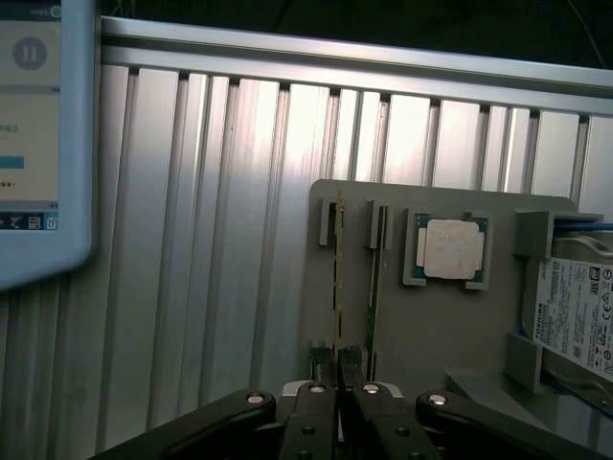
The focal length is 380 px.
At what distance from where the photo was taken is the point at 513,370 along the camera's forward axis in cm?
28.1

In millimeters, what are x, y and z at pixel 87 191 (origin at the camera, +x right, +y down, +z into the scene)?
(-155, -31, 266)

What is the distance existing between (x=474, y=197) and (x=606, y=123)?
0.409ft

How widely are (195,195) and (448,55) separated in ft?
0.746

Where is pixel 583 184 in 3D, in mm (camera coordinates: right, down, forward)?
(222, -40, 298)

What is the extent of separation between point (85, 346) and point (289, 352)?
163 mm

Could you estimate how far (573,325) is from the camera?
0.230 metres

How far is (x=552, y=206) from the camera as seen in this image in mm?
293

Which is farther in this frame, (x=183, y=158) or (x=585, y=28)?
(x=585, y=28)

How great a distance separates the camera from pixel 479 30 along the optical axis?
109.7cm

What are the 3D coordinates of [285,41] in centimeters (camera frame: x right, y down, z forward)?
(-1.5, -15.1, 29.3)

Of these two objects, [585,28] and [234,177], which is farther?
[585,28]

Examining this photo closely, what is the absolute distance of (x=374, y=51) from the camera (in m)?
0.294

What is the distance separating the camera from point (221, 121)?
296 millimetres

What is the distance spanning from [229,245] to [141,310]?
0.284 feet

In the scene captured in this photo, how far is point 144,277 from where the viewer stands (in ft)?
0.972

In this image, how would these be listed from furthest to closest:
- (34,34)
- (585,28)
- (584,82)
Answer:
(585,28) > (584,82) > (34,34)

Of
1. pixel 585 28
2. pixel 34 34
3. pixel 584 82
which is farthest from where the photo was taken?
pixel 585 28

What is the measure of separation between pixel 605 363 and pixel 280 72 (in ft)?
0.938

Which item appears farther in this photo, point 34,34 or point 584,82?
point 584,82

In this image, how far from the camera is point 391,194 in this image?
0.954ft

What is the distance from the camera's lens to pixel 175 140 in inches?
11.70

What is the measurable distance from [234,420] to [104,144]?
0.275 metres
